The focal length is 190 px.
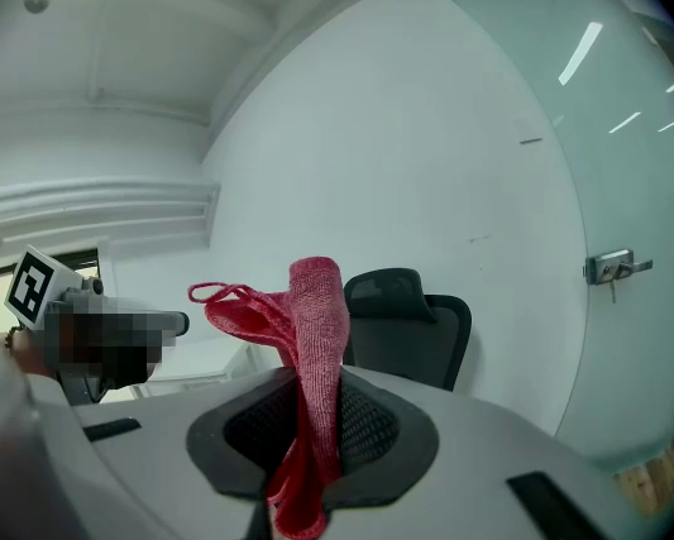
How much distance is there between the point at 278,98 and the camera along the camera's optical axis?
0.932 metres

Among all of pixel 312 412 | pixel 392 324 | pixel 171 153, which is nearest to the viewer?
pixel 312 412

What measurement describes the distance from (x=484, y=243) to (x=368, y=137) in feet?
1.989

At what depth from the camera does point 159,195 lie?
1.163m

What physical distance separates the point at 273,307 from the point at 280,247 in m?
1.062

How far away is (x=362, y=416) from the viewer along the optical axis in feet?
0.224

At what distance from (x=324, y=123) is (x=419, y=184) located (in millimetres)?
565

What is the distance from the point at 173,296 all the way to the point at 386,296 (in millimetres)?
1868

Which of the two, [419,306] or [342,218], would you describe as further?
[342,218]

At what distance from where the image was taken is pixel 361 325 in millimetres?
768

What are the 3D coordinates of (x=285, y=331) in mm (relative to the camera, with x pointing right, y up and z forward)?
(-27, -33, 95)

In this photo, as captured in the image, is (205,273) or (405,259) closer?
(405,259)

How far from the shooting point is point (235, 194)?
1.302m

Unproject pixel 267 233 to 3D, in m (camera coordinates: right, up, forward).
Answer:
(-0.439, 0.235, 1.151)

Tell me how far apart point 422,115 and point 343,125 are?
0.355 m

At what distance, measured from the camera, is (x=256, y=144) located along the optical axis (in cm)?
109.7

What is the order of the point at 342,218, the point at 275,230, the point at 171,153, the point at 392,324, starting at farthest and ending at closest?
the point at 171,153 > the point at 275,230 > the point at 342,218 > the point at 392,324

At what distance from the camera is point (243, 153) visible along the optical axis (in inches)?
46.84

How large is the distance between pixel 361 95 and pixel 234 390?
1043 millimetres

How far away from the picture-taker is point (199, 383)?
2.509 feet

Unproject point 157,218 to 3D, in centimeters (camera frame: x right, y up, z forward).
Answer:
(-167.0, 49.8, 132.3)

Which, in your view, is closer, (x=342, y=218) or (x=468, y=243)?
(x=468, y=243)

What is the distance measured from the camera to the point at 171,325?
14.0cm
